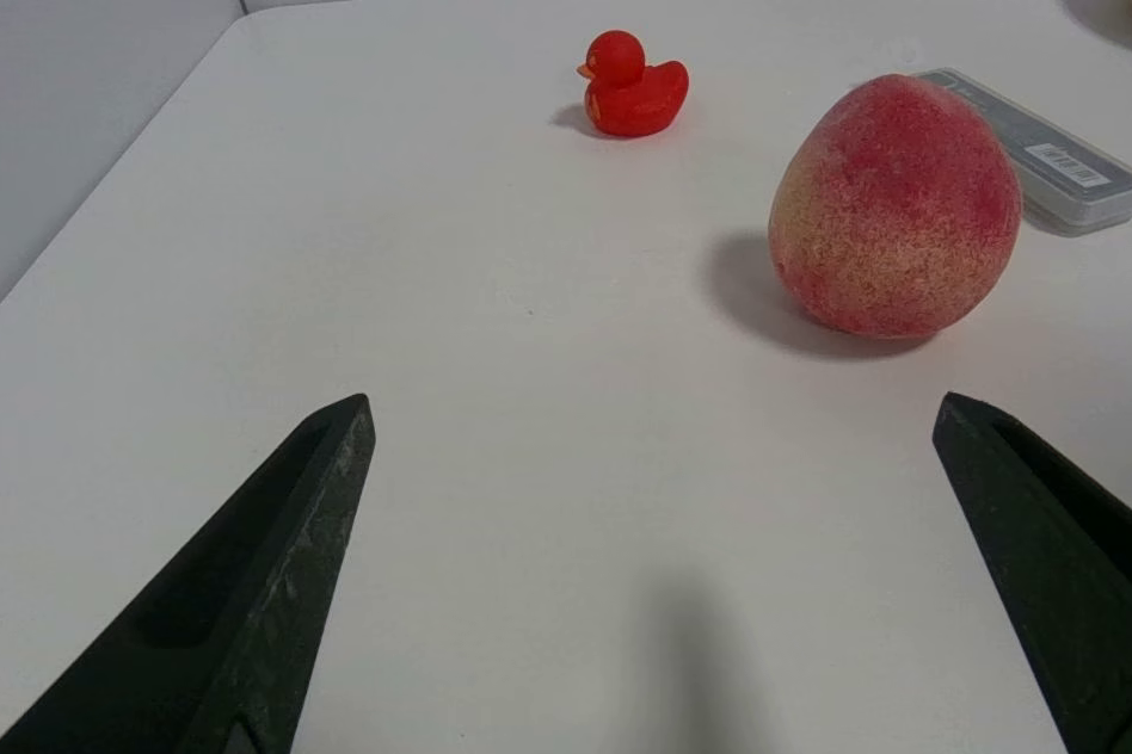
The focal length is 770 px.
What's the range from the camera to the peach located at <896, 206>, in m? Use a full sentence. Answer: Looking through the camera, the peach located at <896, 206> is about 0.217 m away.
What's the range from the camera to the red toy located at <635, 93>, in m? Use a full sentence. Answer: Looking through the camera, the red toy located at <635, 93> is about 0.358 m away.
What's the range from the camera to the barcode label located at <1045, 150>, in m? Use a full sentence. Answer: Looking through the camera, the barcode label located at <1045, 150> is about 0.308 m away.
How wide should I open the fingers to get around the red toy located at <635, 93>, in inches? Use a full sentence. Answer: In reality, the red toy located at <635, 93> is 1.9 in wide.
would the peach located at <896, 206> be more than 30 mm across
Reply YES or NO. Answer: YES
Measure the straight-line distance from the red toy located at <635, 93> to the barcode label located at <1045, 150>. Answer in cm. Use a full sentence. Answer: The real-world distance between the red toy located at <635, 93> and the barcode label located at <1045, 150> is approximately 17.5 cm.
